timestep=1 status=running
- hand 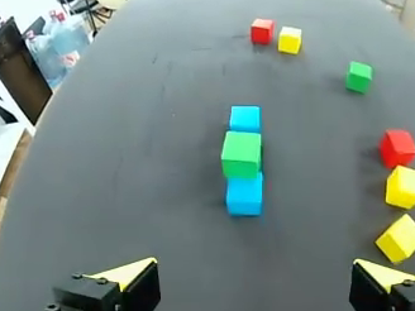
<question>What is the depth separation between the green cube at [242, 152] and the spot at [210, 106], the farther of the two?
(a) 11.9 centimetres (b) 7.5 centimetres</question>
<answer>a</answer>
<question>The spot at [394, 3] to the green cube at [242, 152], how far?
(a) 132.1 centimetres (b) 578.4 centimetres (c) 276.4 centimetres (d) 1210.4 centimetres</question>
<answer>c</answer>
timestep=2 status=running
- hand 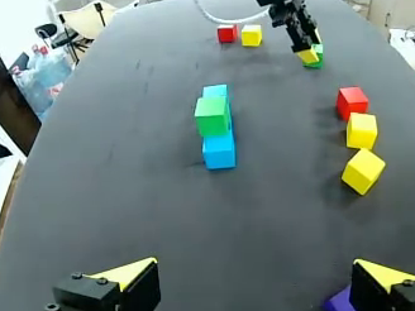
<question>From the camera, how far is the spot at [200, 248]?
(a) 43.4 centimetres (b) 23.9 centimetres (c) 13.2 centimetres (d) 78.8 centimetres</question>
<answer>b</answer>
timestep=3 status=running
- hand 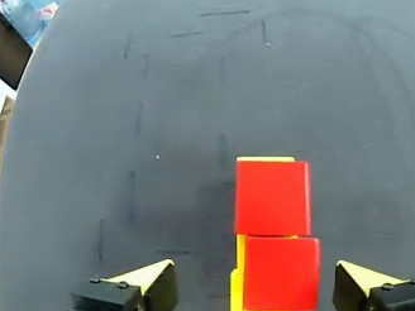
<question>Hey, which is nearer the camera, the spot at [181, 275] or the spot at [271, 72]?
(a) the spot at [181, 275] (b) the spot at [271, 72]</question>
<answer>a</answer>
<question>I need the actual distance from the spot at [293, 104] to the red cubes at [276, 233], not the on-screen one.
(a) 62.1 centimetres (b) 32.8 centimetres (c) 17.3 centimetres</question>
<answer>c</answer>
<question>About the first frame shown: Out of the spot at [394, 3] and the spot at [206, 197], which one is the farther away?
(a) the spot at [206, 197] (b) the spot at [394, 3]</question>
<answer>b</answer>
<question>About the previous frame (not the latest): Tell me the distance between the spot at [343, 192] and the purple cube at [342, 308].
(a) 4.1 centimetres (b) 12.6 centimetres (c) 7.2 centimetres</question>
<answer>b</answer>
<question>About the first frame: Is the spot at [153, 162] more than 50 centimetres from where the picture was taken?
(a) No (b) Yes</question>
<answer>a</answer>
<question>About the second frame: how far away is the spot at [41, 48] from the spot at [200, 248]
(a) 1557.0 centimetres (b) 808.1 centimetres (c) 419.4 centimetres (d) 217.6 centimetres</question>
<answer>d</answer>
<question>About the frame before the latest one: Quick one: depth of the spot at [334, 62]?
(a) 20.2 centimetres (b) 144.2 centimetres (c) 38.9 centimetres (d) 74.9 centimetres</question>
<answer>c</answer>
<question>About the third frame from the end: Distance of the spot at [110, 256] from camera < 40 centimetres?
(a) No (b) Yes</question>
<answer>b</answer>
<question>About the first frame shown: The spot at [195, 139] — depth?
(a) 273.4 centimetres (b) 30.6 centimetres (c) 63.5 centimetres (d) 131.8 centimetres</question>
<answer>b</answer>
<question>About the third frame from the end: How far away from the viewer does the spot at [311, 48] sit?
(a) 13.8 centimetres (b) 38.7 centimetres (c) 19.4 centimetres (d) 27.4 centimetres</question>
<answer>b</answer>
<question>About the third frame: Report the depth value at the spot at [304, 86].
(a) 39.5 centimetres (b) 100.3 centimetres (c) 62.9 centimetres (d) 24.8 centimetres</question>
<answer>d</answer>
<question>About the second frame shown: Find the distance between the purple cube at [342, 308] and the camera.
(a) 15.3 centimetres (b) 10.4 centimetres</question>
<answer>a</answer>
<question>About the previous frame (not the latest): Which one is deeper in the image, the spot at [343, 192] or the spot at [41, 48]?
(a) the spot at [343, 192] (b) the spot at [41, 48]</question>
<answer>b</answer>
